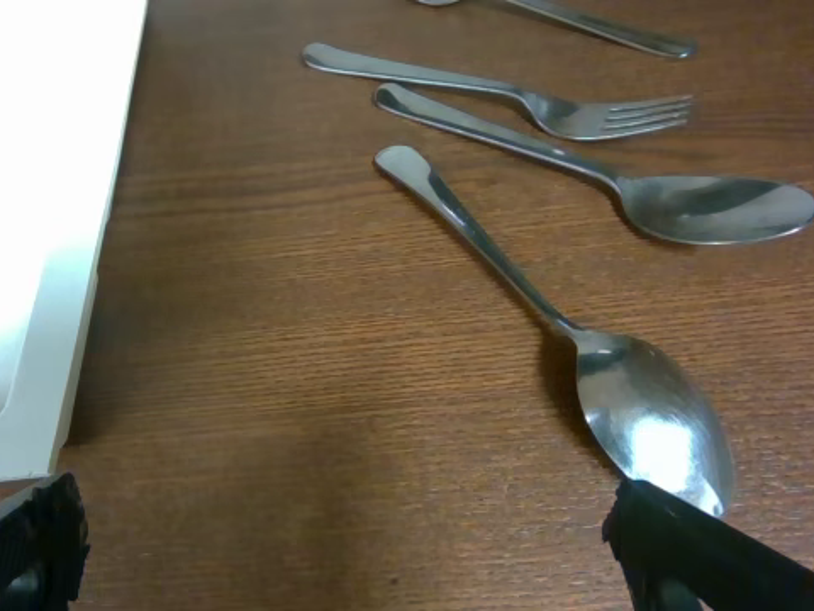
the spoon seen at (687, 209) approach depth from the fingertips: 6 in.
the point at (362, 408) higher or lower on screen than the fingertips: Higher.
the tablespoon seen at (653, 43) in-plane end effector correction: 6 in right; 3 in up.
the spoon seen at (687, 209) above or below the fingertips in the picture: Above.
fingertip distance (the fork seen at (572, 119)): 9 in.
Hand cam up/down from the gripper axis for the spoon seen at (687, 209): Up.
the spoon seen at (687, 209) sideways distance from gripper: 5 in right.
